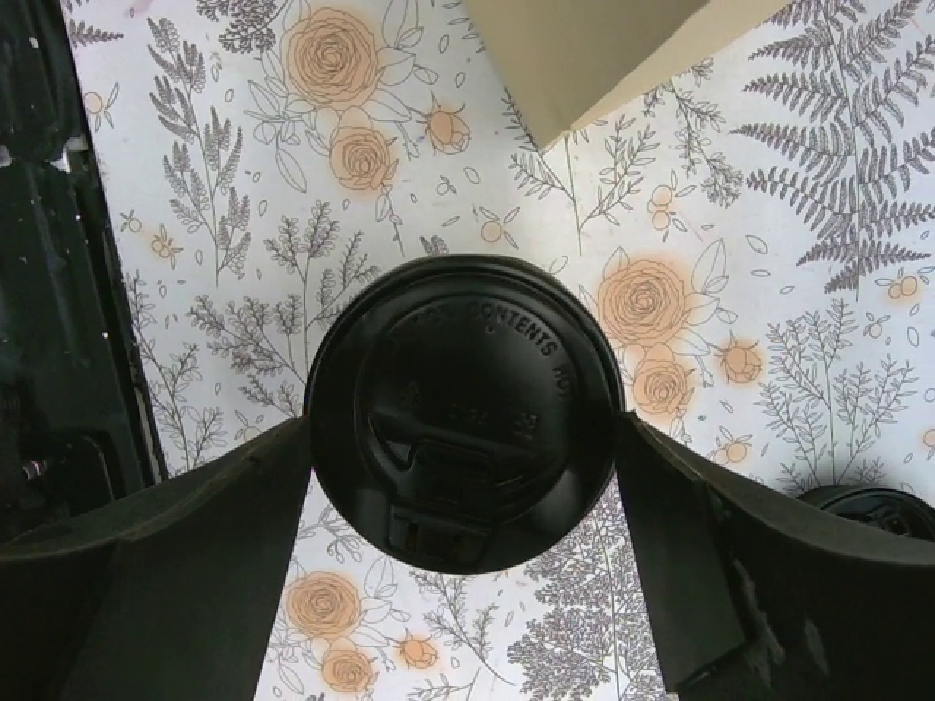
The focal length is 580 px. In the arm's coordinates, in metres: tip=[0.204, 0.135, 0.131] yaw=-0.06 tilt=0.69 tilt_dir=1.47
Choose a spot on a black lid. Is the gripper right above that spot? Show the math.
Black lid: pixel (465, 393)
Spot straight below the gripper: (462, 430)
Error right in the image ~ 0.000 m
Error up in the image ~ 0.010 m
Image right, in the arm's axes = (cos(yaw), sin(yaw)) = (cos(-0.06), sin(-0.06)) = (0.998, -0.060)
Image up, in the arm's axes = (-sin(yaw), cos(yaw)) = (0.060, 0.998)
Move = error right * image right + error up * image up = 0.000 * (0.998, -0.060) + 0.010 * (0.060, 0.998) = (0.001, 0.010) m
Target = tip + move = (0.204, 0.135) + (0.001, 0.010) = (0.205, 0.145) m
Distance to move = sqrt(0.001**2 + 0.010**2) = 0.010 m
Lined up (within 0.02 m)? 0.010 < 0.02, so yes
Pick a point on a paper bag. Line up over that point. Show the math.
Paper bag: pixel (573, 59)
Spot straight below the gripper: (462, 430)
Error right in the image ~ 0.028 m
Error up in the image ~ 0.096 m
Image right, in the arm's axes = (cos(yaw), sin(yaw)) = (cos(-0.06), sin(-0.06)) = (0.998, -0.060)
Image up, in the arm's axes = (-sin(yaw), cos(yaw)) = (0.060, 0.998)
Move = error right * image right + error up * image up = 0.028 * (0.998, -0.060) + 0.096 * (0.060, 0.998) = (0.034, 0.094) m
Target = tip + move = (0.204, 0.135) + (0.034, 0.094) = (0.238, 0.229) m
Distance to move = sqrt(0.034**2 + 0.094**2) = 0.100 m
Lined up to begin with (within 0.02 m)? 0.100 >= 0.02, so no
